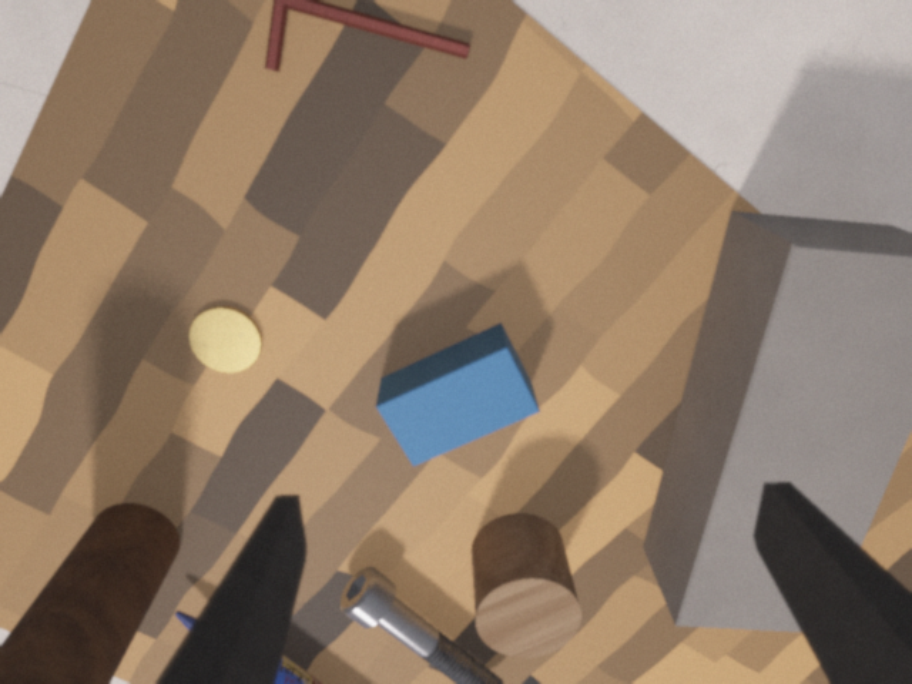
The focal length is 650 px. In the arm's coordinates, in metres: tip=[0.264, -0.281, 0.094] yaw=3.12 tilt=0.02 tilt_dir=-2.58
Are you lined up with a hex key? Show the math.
Hex key: pixel (355, 23)
Spot straight below the gripper: (486, 292)
Offset right in the image ≈ -0.033 m
Offset up in the image ≈ 0.075 m
Image right, in the arm's axes = (cos(yaw), sin(yaw)) = (cos(3.12), sin(3.12)) = (-1.000, 0.022)
Image up, in the arm's axes = (-sin(yaw), cos(yaw)) = (-0.022, -1.000)
Move = offset right · image right + offset up · image up = -0.033 · (-1.000, 0.022) + 0.075 · (-0.022, -1.000) = (0.031, -0.076) m
Goal = tip + move = (0.264, -0.281) + (0.031, -0.076) = (0.295, -0.357) m
Distance to move = √(0.031² + (-0.076)²) = 0.082 m
Lined up (within 0.02 m)? 0.082 ≥ 0.02, so no
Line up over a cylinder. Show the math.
Cylinder: pixel (523, 586)
Spot straight below the gripper: (486, 292)
Offset right in the image ≈ 0.009 m
Offset up in the image ≈ -0.089 m
Image right, in the arm's axes = (cos(yaw), sin(yaw)) = (cos(3.12), sin(3.12)) = (-1.000, 0.022)
Image up, in the arm's axes = (-sin(yaw), cos(yaw)) = (-0.022, -1.000)
Move = offset right · image right + offset up · image up = 0.009 · (-1.000, 0.022) + (-0.089) · (-0.022, -1.000) = (-0.007, 0.089) m
Goal = tip + move = (0.264, -0.281) + (-0.007, 0.089) = (0.257, -0.192) m
Distance to move = √((-0.007)² + 0.089²) = 0.089 m
Lined up before moving (within 0.02 m)? 0.089 ≥ 0.02, so no
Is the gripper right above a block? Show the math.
Block: pixel (456, 395)
Spot straight below the gripper: (486, 292)
Offset right in the image ≈ -0.010 m
Offset up in the image ≈ -0.025 m
Image right, in the arm's axes = (cos(yaw), sin(yaw)) = (cos(3.12), sin(3.12)) = (-1.000, 0.022)
Image up, in the arm's axes = (-sin(yaw), cos(yaw)) = (-0.022, -1.000)
Move = offset right · image right + offset up · image up = -0.010 · (-1.000, 0.022) + (-0.025) · (-0.022, -1.000) = (0.011, 0.025) m
Goal = tip + move = (0.264, -0.281) + (0.011, 0.025) = (0.275, -0.256) m
Distance to move = √(0.011² + 0.025²) = 0.027 m
Lined up (within 0.02 m)? 0.027 ≥ 0.02, so no
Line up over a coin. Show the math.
Coin: pixel (225, 339)
Spot straight below the gripper: (486, 292)
Offset right in the image ≈ -0.082 m
Offset up in the image ≈ -0.013 m
Image right, in the arm's axes = (cos(yaw), sin(yaw)) = (cos(3.12), sin(3.12)) = (-1.000, 0.022)
Image up, in the arm's axes = (-sin(yaw), cos(yaw)) = (-0.022, -1.000)
Move = offset right · image right + offset up · image up = -0.082 · (-1.000, 0.022) + (-0.013) · (-0.022, -1.000) = (0.082, 0.011) m
Goal = tip + move = (0.264, -0.281) + (0.082, 0.011) = (0.346, -0.270) m
Distance to move = √(0.082² + 0.011²) = 0.083 m
Lined up before moving (within 0.02 m)? 0.083 ≥ 0.02, so no
